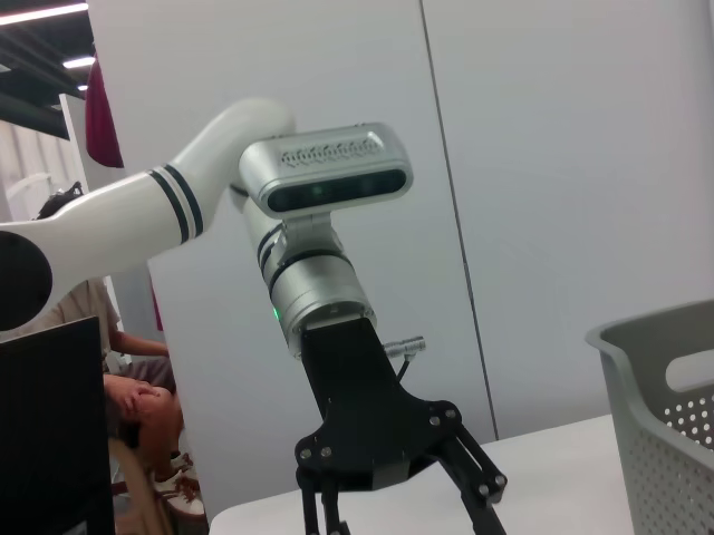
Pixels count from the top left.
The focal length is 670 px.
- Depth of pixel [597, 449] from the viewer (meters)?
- Roughly 0.716 meters.
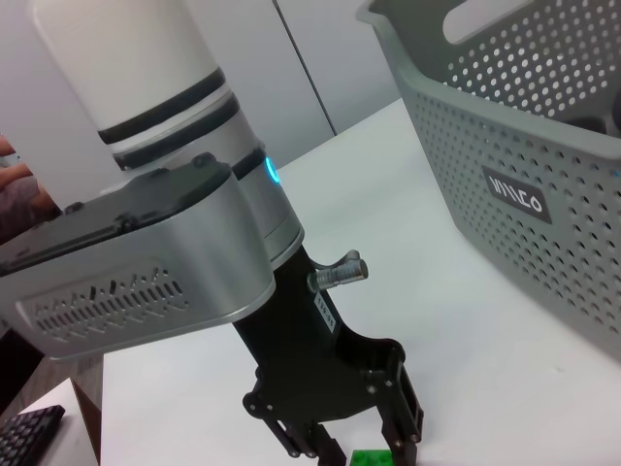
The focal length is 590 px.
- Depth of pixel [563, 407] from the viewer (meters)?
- Roughly 0.323 meters.
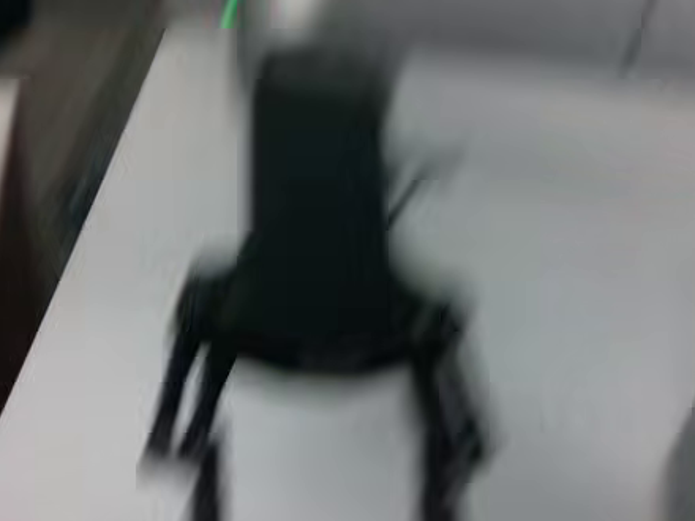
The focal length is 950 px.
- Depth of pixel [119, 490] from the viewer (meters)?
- Roughly 0.447 meters.
